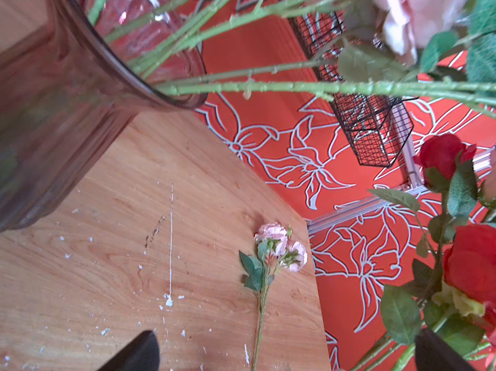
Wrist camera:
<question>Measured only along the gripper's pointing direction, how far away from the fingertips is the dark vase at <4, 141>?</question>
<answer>100 mm</answer>
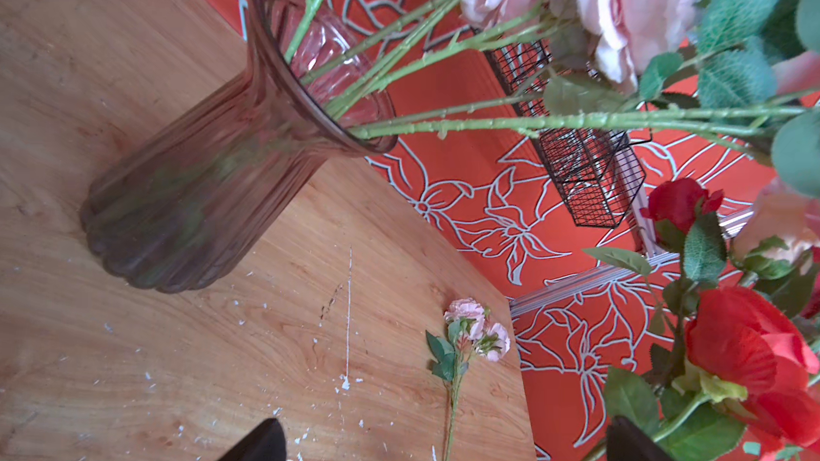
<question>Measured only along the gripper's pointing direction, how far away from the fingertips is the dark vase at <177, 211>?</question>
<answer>133 mm</answer>
